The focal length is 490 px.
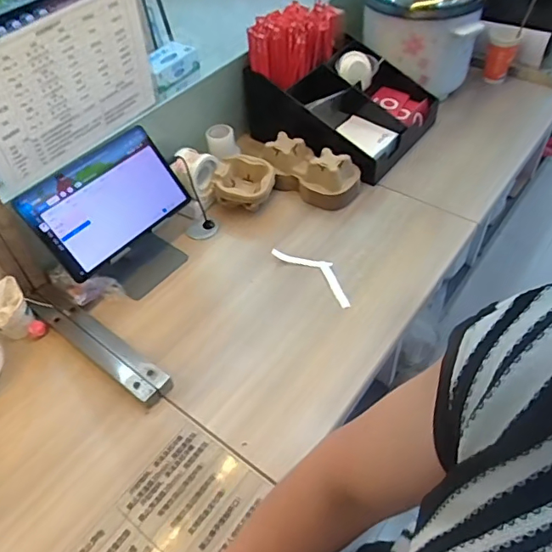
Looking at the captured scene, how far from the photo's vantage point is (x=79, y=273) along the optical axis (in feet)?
2.623

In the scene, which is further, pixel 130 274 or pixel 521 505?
pixel 130 274

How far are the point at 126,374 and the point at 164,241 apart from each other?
294 millimetres

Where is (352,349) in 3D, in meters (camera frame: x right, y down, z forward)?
(0.121, 0.117, 0.776)

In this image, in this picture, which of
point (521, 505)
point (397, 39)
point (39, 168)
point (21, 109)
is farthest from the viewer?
point (397, 39)

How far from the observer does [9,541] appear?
619mm

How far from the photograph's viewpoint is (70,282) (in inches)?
32.91

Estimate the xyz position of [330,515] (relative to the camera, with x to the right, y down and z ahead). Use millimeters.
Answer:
(49, 213, 437)

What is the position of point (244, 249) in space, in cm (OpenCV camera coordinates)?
(-5.9, -5.0, 90.8)

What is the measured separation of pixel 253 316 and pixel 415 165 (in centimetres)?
49.5

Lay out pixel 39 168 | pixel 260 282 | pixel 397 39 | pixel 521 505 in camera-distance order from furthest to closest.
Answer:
pixel 397 39 > pixel 260 282 > pixel 39 168 > pixel 521 505

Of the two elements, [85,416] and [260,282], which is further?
[260,282]

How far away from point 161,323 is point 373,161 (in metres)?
0.538

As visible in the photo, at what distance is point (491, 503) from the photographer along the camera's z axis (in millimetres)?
258

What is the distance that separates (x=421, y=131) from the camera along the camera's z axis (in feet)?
3.543

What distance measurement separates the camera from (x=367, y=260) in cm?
88.2

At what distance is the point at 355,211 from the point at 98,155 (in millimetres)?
472

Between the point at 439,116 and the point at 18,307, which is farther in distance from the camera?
the point at 439,116

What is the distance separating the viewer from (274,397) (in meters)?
0.729

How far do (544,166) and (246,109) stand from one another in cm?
161.8

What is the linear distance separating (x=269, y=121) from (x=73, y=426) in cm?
72.3

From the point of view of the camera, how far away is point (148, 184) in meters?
0.866

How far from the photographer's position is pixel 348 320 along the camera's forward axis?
0.809 m
